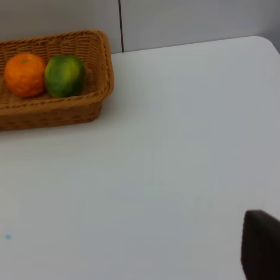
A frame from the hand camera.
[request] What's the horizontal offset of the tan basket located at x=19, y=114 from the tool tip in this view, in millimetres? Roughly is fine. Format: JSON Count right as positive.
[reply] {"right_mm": -127}
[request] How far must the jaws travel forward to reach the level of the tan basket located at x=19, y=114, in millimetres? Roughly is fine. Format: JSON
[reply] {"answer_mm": 384}
